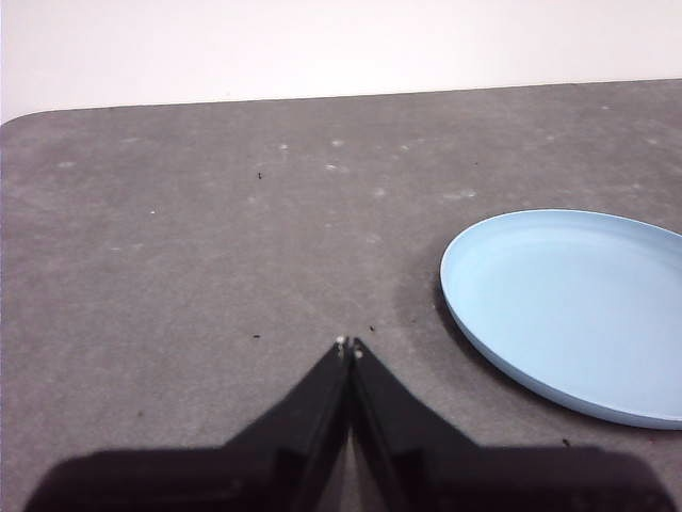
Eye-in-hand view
Work out how far point (621, 252) is from the camera's viewpoint. Reply in plain English.
Looks like 36 cm.
Checking: how far is point (183, 25) from the plate at (575, 304)? Reply in plain English.
About 61 cm.
Pick the farther one: point (242, 339) or point (70, 124). Reply in plain English.
Looks like point (70, 124).
Taking depth into account, what's the distance between point (621, 252) and point (408, 489)? Reply in plain English.
Looks like 36 cm.
How far from the camera would you say the plate at (575, 304) is? Reply in plain English.
About 32 cm from the camera.
Find the depth of point (183, 25). Reply in plain English.
Maybe 65 cm.
Checking: how far is point (408, 489) from my camera right now? Reply in plain English.
It's 6 cm away.
From where this photo was taken, how far away is point (354, 278)? Reply in plain English.
It's roughly 35 cm from the lens.
